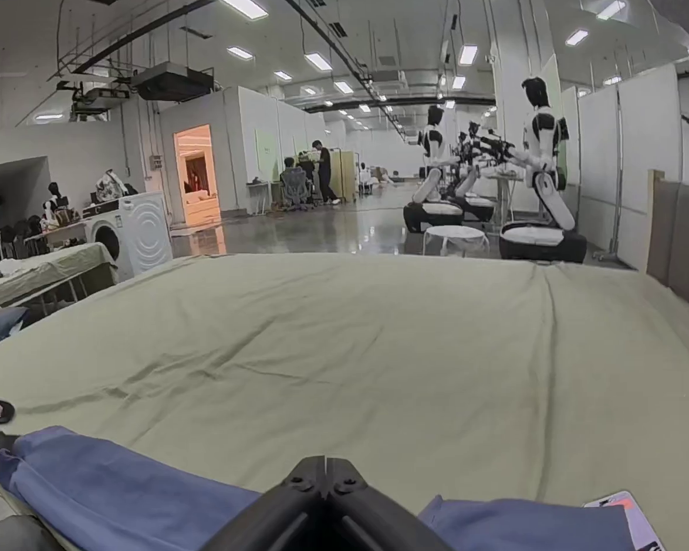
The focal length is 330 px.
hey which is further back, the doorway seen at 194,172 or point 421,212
doorway seen at 194,172
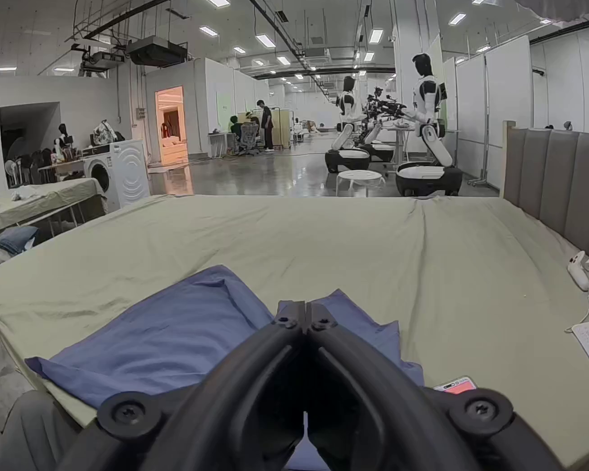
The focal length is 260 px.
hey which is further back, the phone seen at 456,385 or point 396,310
point 396,310
